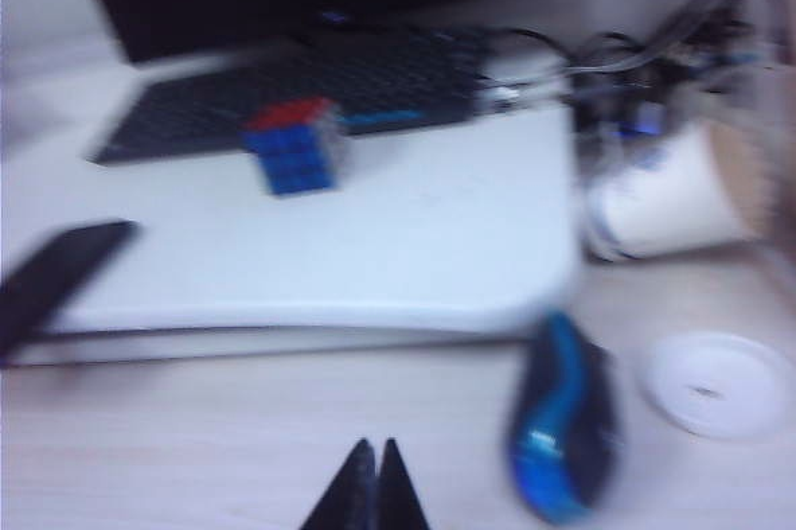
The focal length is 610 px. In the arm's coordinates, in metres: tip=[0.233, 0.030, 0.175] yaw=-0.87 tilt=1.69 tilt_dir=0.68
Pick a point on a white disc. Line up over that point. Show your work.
White disc: at (720, 386)
Where the gripper would land: below the image
Error right in the image ≈ 0.113 m
Error up in the image ≈ 0.173 m
Image right, in the arm's axes = (cos(yaw), sin(yaw)) = (cos(-0.87), sin(-0.87)) = (0.645, -0.764)
Image up, in the arm's axes = (-sin(yaw), cos(yaw)) = (0.764, 0.645)
Move = error right × image right + error up × image up = 0.113 × (0.645, -0.764) + 0.173 × (0.764, 0.645) = (0.205, 0.025) m
Target = tip + move = (0.233, 0.030) + (0.205, 0.025) = (0.438, 0.055) m
Length of the move = √(0.205² + 0.025²) = 0.207 m
Lined up before moving (within 0.02 m)? 0.207 ≥ 0.02, so no
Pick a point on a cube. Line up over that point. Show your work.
Cube: at (293, 144)
Where the gripper would land: below the image
Error right in the image ≈ -0.125 m
Error up in the image ≈ 0.372 m
Image right, in the arm's axes = (cos(yaw), sin(yaw)) = (cos(-0.87), sin(-0.87)) = (0.645, -0.764)
Image up, in the arm's axes = (-sin(yaw), cos(yaw)) = (0.764, 0.645)
Move = error right × image right + error up × image up = -0.125 × (0.645, -0.764) + 0.372 × (0.764, 0.645) = (0.204, 0.335) m
Target = tip + move = (0.233, 0.030) + (0.204, 0.335) = (0.437, 0.365) m
Length of the move = √(0.204² + 0.335²) = 0.392 m
Lined up before moving (within 0.02 m)? 0.392 ≥ 0.02, so no
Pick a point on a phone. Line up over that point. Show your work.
Phone: at (54, 275)
Where the gripper would land: below the image
Error right in the image ≈ -0.308 m
Error up in the image ≈ 0.311 m
Image right, in the arm's axes = (cos(yaw), sin(yaw)) = (cos(-0.87), sin(-0.87)) = (0.645, -0.764)
Image up, in the arm's axes = (-sin(yaw), cos(yaw)) = (0.764, 0.645)
Move = error right × image right + error up × image up = -0.308 × (0.645, -0.764) + 0.311 × (0.764, 0.645) = (0.039, 0.436) m
Target = tip + move = (0.233, 0.030) + (0.039, 0.436) = (0.272, 0.466) m
Length of the move = √(0.039² + 0.436²) = 0.438 m
Lined up before moving (within 0.02 m)? 0.438 ≥ 0.02, so no
